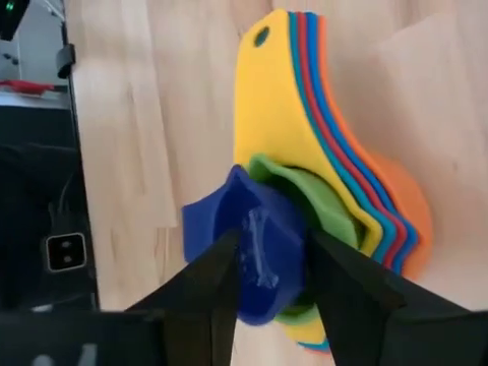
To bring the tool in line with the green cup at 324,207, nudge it right.
